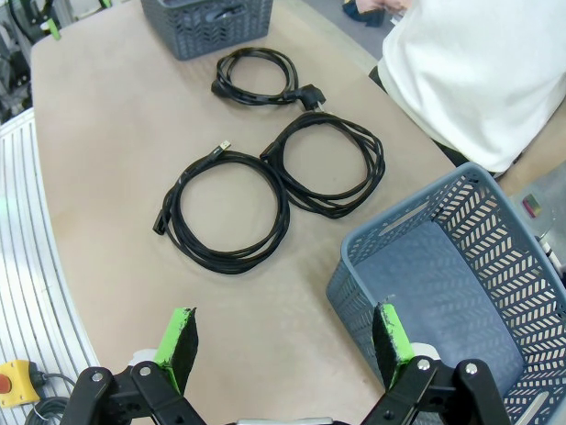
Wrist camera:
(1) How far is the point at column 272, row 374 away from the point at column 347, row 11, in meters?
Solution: Around 2.657 m.
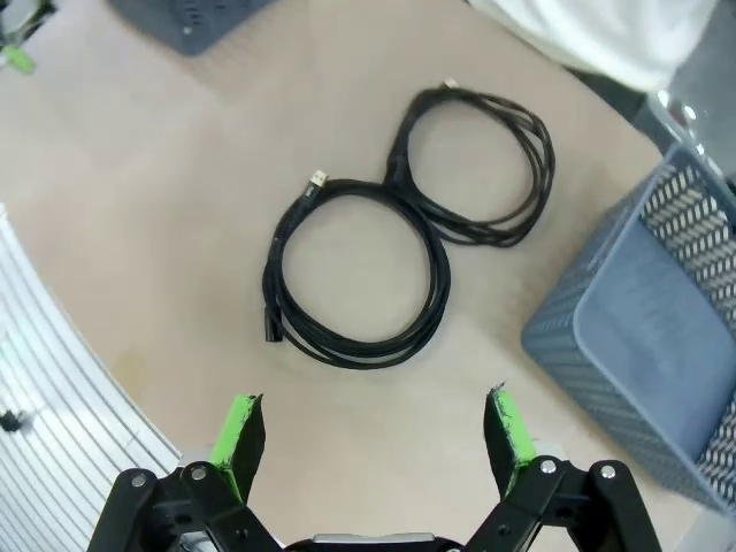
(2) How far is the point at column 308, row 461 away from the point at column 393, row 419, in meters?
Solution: Around 0.086 m.
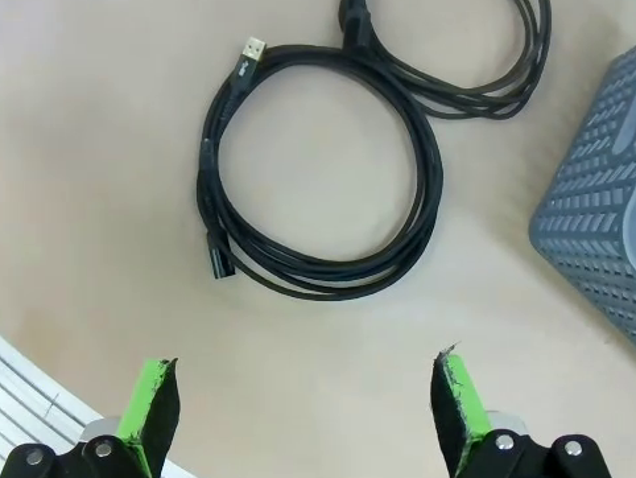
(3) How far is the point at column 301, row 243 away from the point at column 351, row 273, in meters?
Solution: Around 0.040 m.
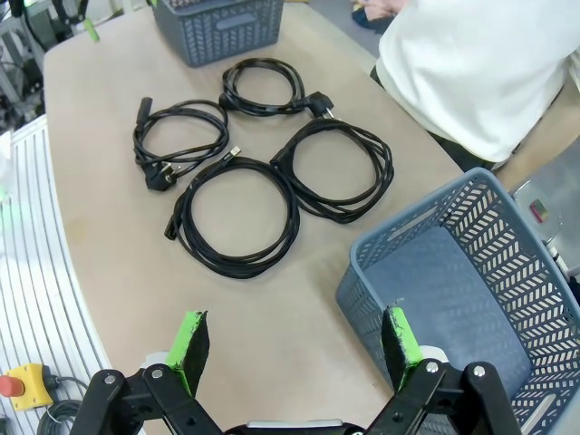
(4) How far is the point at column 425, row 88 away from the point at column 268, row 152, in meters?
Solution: Around 0.295 m.
